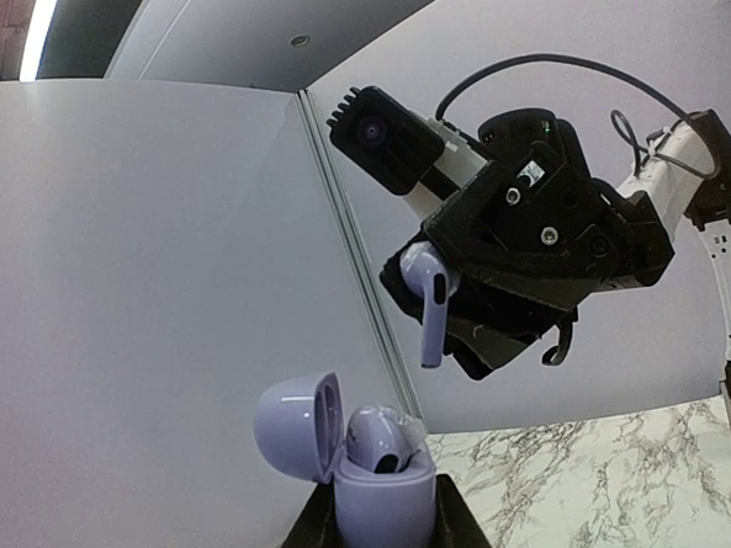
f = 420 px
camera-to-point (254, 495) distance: 66.8 centimeters
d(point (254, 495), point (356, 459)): 71.5 centimeters
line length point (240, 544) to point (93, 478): 28.6 centimeters
